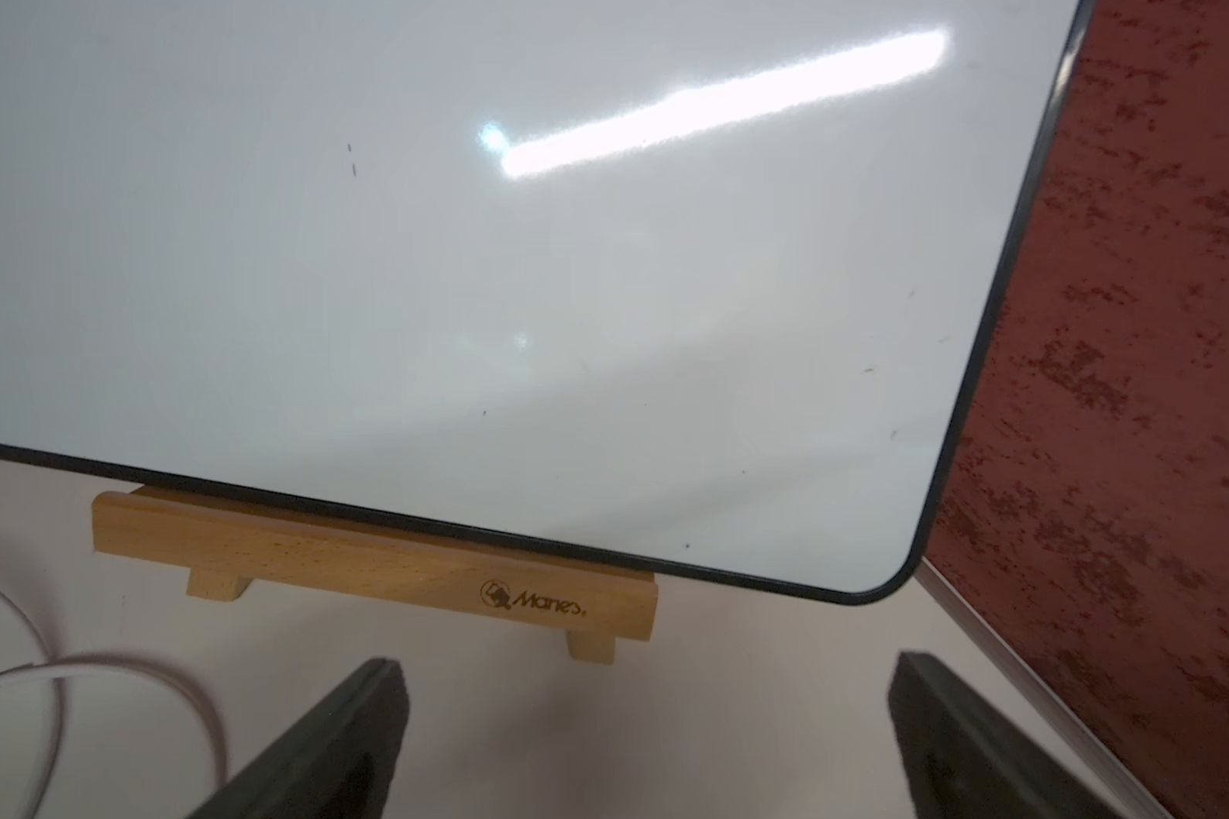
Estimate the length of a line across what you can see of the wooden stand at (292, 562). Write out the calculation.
True size ≈ 19.1 cm
Endpoints: (92, 528), (653, 623)
Size in pixels = √((653 − 92)² + (623 − 528)²) = 569 px
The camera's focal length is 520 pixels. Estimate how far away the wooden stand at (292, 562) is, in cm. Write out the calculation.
Depth = focal length × true size / size in pixels = 520 × 19.1 / 569 = 17.5 cm
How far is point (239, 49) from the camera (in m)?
0.16
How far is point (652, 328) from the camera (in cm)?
18.0
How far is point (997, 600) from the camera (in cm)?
30.9
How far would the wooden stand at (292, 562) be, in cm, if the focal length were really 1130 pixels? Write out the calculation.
Depth = focal length × true size / size in pixels = 1130 × 19.1 / 569 = 37.9 cm
